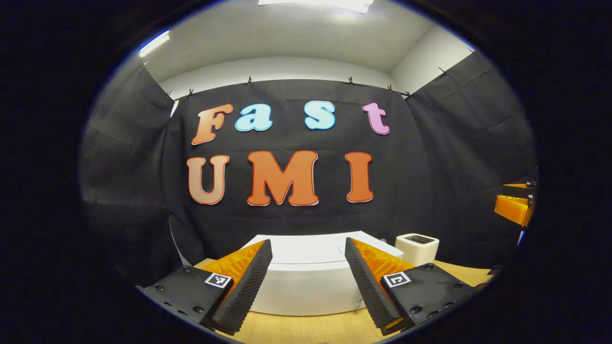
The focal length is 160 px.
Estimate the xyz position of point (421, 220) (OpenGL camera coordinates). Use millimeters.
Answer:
(751, -344, -732)

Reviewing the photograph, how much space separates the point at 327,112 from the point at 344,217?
26.20 inches

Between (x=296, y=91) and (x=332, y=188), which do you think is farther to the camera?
(x=296, y=91)

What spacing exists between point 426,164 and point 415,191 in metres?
0.24

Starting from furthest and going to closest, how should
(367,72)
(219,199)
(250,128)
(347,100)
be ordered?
(367,72), (347,100), (250,128), (219,199)

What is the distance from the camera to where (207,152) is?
0.72 metres

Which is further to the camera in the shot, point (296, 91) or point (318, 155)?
point (296, 91)

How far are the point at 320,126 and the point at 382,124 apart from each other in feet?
1.35

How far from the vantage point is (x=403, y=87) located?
134.8 cm

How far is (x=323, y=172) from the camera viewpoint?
74.2 cm

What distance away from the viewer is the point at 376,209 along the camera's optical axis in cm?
74.0

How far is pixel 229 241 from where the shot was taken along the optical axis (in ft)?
2.22

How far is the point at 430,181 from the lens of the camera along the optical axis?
2.514ft

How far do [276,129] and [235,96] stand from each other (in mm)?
471

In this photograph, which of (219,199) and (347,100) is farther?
(347,100)

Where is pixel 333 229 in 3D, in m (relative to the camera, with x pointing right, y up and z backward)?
(0.145, -0.314, -0.715)

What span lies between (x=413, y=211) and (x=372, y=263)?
2.988 feet

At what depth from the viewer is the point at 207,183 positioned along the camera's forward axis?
27.11 inches

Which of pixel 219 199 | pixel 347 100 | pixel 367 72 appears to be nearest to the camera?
pixel 219 199

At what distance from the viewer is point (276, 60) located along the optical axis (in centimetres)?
138.4

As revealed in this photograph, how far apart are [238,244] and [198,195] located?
1.208 feet

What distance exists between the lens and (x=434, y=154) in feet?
2.47

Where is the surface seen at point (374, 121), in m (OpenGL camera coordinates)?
(0.434, 0.372, -0.834)
